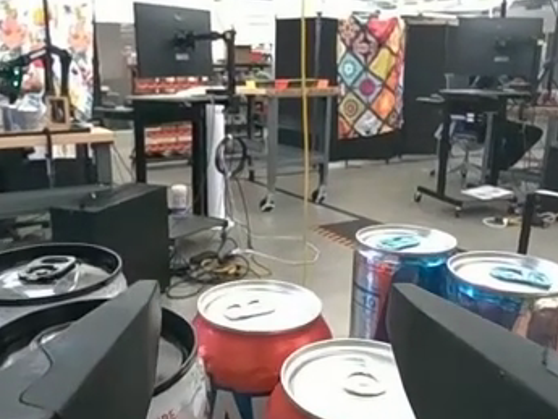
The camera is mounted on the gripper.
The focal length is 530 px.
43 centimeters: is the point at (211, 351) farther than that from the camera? no
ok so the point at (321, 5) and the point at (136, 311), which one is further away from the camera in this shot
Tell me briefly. I'd go with the point at (321, 5).
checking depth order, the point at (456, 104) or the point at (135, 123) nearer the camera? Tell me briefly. Going with the point at (135, 123).
